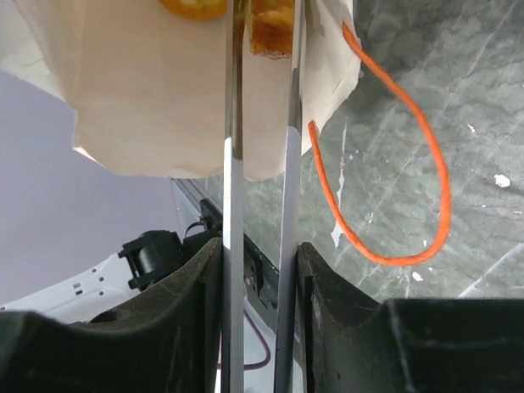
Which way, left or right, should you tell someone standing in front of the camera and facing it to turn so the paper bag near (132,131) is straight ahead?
Right.

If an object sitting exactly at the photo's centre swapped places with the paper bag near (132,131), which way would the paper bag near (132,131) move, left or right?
Right.

